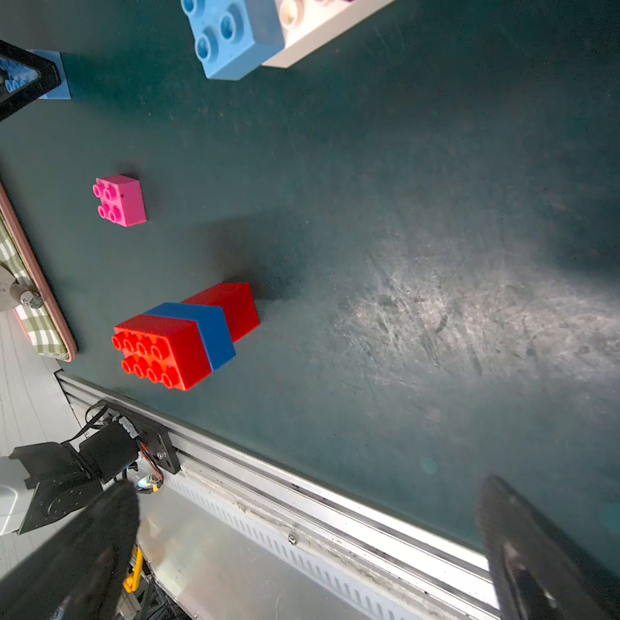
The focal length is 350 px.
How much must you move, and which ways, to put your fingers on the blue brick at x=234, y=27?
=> 0.025 metres left; 0.117 metres up; 0.100 metres forward
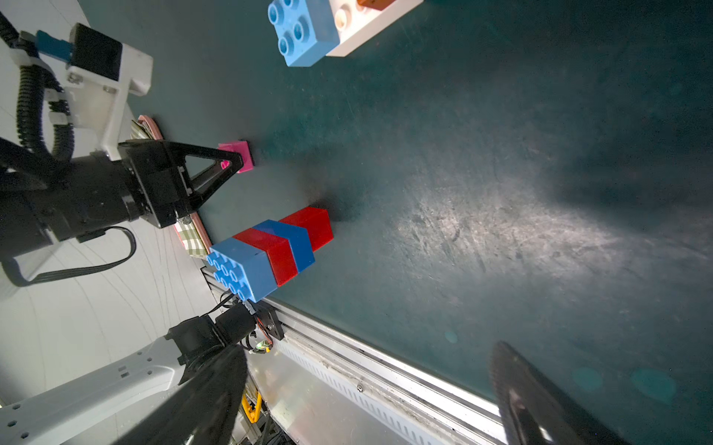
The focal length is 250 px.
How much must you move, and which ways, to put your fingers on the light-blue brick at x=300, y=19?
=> 0.035 metres left; 0.119 metres up; 0.109 metres forward
